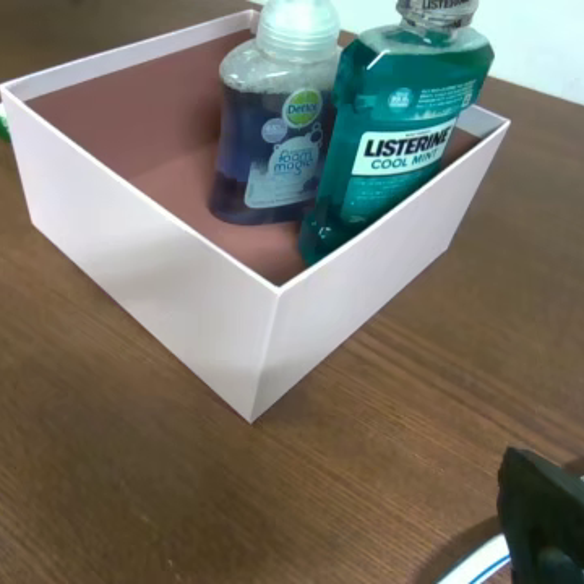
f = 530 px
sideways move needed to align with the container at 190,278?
left by 1.3 centimeters
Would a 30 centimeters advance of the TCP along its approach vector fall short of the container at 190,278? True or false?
false
